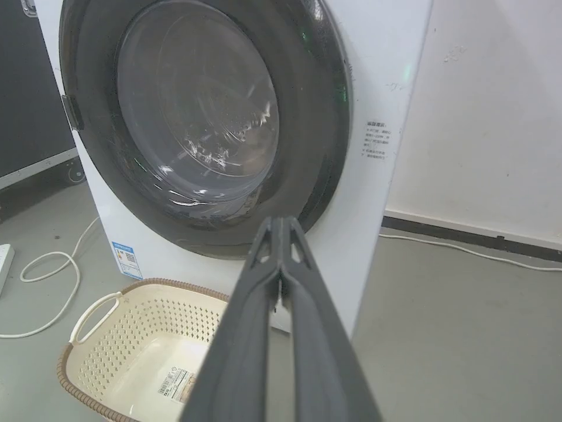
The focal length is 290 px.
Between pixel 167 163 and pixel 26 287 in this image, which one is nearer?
pixel 167 163

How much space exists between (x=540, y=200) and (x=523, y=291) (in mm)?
267

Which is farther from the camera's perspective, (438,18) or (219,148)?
(438,18)

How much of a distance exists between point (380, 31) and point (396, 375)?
619mm

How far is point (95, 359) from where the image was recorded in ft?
1.656

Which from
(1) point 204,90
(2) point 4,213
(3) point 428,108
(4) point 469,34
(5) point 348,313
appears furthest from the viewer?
(2) point 4,213

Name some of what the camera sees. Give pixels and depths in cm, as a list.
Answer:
- door (94, 147): 51.4 cm

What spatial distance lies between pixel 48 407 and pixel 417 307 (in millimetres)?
834

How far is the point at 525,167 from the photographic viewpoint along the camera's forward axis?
0.789 metres

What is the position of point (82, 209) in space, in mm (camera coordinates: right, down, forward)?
(-798, -6, 1112)

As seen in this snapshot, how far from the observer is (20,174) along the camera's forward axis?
1000 mm

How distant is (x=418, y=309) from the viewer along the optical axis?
73.6cm

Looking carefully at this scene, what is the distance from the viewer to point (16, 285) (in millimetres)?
759

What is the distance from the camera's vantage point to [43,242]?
3.039 ft

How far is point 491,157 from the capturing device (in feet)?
2.648

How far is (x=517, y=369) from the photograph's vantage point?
23.51 inches

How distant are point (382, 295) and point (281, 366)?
345 millimetres

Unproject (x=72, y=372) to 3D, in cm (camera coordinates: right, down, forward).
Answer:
(-33.6, 26.1, 43.9)
